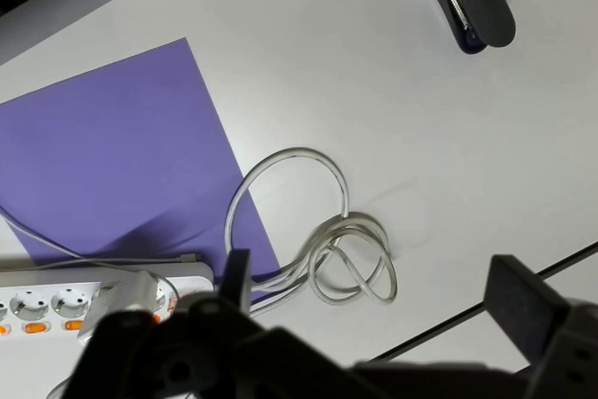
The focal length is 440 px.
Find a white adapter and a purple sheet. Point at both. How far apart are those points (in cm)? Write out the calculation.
White adapter: pixel (120, 300), depth ~ 44.7 cm
Purple sheet: pixel (107, 155), depth ~ 47.6 cm
Offset in the image plane ~ 15.3 cm
Depth offset = 47.6 - 44.7 = 2.9 cm
Total distance = sqrt(offset in the image plane**2 + depth offset**2) = sqrt(15.3**2 + 2.9**2) = 15.6 cm
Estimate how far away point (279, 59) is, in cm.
46.7
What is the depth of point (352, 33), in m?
0.469
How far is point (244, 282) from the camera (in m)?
0.134
